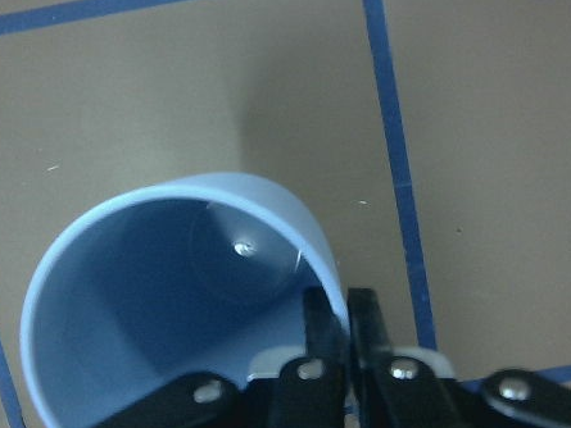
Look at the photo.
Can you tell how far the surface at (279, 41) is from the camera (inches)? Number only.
12
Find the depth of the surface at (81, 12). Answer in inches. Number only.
12
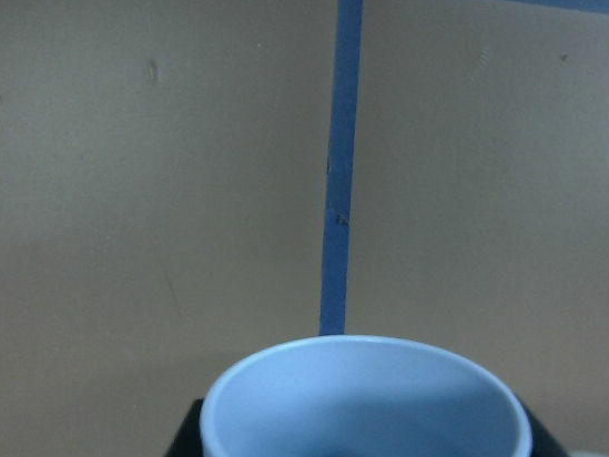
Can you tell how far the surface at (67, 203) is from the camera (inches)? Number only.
7
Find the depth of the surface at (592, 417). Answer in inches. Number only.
8
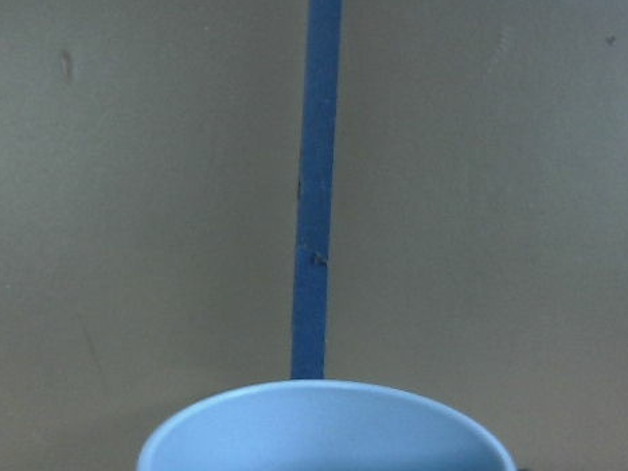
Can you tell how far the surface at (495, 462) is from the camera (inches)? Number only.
6
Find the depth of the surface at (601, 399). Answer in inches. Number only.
8
